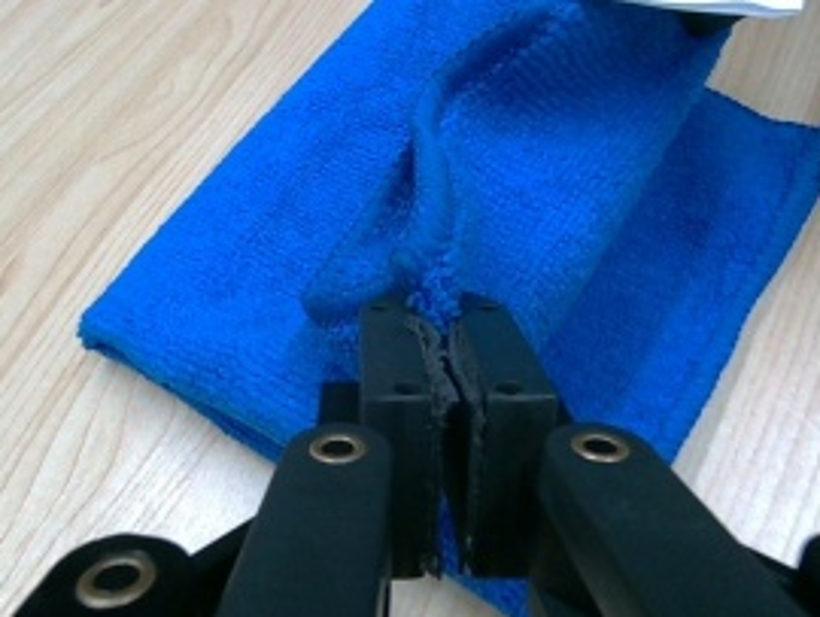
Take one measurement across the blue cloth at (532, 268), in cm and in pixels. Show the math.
Real size ≈ 14.2 cm
Endpoints: (270, 111), (716, 379)
Apparent size = √((716 − 270)² + (379 − 111)²) = 520 px
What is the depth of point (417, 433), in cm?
8.2
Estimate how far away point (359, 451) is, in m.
0.074
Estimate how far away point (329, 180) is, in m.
0.180
